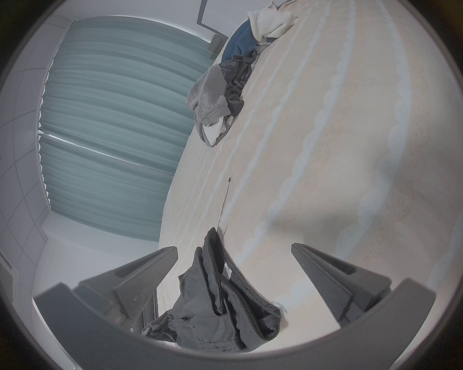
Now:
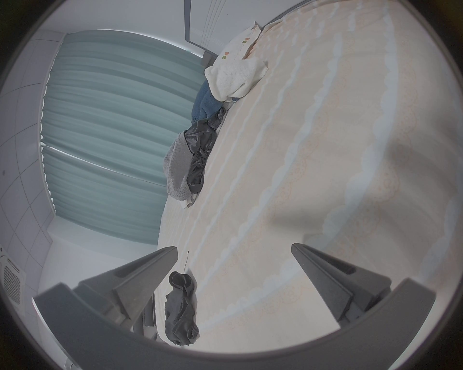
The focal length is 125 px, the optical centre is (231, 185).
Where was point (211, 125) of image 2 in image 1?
[246, 60]
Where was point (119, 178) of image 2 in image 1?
[119, 166]
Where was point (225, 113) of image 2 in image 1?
[258, 54]
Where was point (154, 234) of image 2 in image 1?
[156, 230]
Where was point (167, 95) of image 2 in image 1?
[175, 77]
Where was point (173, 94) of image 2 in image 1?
[181, 77]
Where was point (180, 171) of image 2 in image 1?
[215, 90]
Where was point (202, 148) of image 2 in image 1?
[237, 78]
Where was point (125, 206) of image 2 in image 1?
[125, 198]
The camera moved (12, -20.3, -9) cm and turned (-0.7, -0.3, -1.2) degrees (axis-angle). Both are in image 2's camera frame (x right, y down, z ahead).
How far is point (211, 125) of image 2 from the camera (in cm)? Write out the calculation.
In image 1: (246, 60)
Lens distortion: too large to triangulate
Depth by eye ≈ 37.4 cm
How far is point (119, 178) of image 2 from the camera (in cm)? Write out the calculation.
In image 1: (119, 166)
Lens distortion: too large to triangulate
Depth by eye ≈ 139.2 cm
